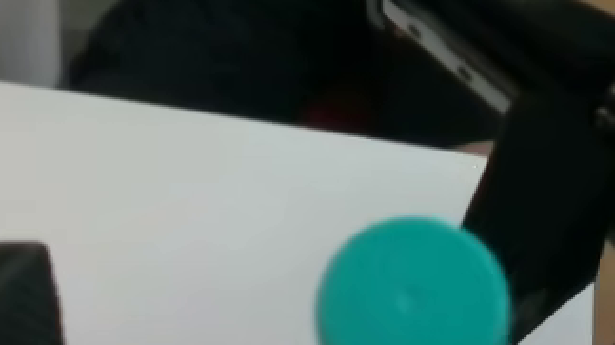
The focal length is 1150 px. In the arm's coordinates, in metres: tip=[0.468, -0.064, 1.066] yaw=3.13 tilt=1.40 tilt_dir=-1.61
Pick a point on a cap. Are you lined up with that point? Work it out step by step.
Cap: at (410, 323)
Where the gripper would land if lowered straight down: (504, 321)
Gap right in the image ≈ -0.010 m
Gap up in the image ≈ -0.001 m
Image right, in the arm's axes = (cos(yaw), sin(yaw)) = (cos(3.13), sin(3.13)) = (-1.000, 0.012)
Image up, in the arm's axes = (-sin(yaw), cos(yaw)) = (-0.012, -1.000)
Move = gap right × image right + gap up × image up = -0.010 × (-1.000, 0.012) + (-0.001) × (-0.012, -1.000) = (0.010, 0.001) m
New position = tip + move = (0.468, -0.064) + (0.010, 0.001) = (0.478, -0.063) m
Distance to move = √(0.010² + 0.001²) = 0.010 m
Lined up (within 0.02 m)? 0.010 < 0.02, so yes
